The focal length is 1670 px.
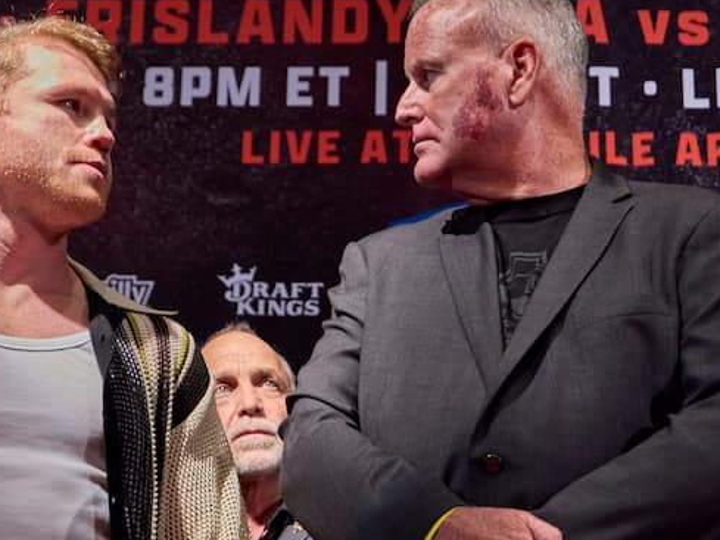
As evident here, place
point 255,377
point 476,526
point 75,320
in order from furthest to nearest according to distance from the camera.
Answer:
point 255,377
point 75,320
point 476,526

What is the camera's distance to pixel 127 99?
440 centimetres

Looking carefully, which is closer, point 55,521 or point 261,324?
point 55,521

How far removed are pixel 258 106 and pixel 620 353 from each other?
2.39 metres

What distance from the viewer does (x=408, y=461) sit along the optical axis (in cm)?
207

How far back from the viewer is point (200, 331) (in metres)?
4.18

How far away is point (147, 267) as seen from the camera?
4.23m

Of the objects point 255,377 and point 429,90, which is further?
point 255,377

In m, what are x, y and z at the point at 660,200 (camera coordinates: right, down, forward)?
(0.41, -0.10, 2.27)

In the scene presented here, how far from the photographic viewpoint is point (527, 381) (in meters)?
2.09

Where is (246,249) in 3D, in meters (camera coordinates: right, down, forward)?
(-0.28, -0.05, 4.21)

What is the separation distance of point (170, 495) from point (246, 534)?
0.12m

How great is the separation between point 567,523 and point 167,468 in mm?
596

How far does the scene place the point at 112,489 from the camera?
2.15 m

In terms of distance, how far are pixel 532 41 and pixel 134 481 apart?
2.84ft

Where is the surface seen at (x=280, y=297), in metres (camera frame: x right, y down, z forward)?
(-0.20, 0.07, 4.18)

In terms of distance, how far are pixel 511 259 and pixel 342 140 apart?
2.05 meters

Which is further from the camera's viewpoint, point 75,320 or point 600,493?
point 75,320

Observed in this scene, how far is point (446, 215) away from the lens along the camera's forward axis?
7.86 feet

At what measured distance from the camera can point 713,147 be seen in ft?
13.7

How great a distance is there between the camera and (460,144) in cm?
237

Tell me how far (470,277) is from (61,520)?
2.02ft

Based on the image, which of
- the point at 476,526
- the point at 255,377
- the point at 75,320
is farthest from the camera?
the point at 255,377
